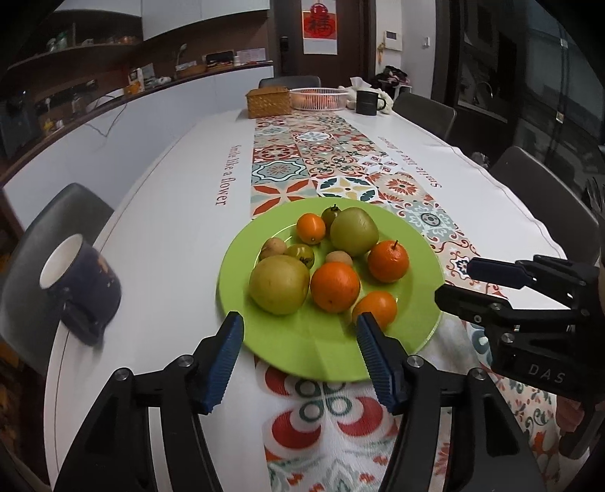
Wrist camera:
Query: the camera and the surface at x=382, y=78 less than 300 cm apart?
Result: yes
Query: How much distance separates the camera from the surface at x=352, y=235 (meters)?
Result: 0.213
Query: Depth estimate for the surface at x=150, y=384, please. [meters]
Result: 0.064
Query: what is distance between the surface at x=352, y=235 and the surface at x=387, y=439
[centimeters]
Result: 17.9
